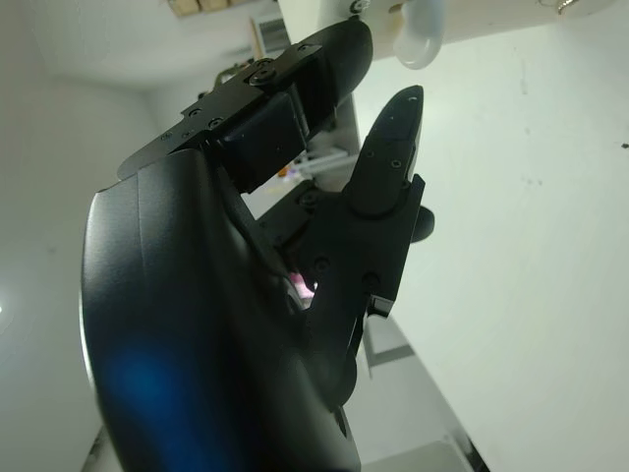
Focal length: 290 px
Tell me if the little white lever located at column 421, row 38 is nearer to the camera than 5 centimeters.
No
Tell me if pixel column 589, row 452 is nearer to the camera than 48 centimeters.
Yes
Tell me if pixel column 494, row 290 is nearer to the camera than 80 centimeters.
Yes
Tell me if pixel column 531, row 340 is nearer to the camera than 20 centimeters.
No
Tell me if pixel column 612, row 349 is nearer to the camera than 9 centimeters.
No
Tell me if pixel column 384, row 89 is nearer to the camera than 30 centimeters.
No
